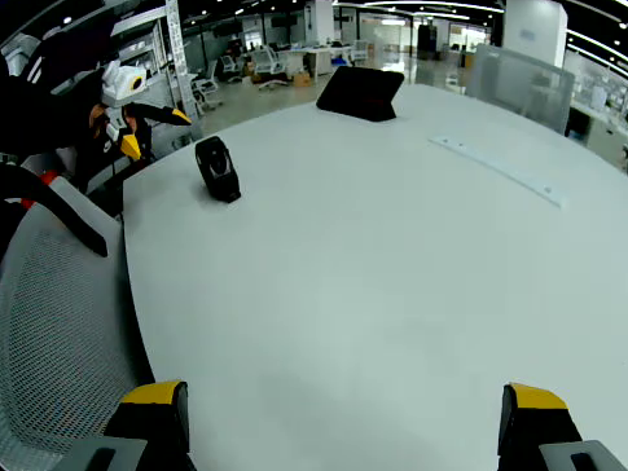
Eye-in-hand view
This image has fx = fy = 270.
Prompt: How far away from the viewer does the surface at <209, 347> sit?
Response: Approximately 21.9 centimeters.

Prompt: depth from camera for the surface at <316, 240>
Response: Approximately 30.6 centimeters.

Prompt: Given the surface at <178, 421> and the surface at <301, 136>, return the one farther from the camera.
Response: The surface at <301, 136>.

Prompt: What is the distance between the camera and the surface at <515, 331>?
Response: Approximately 18.4 centimeters.

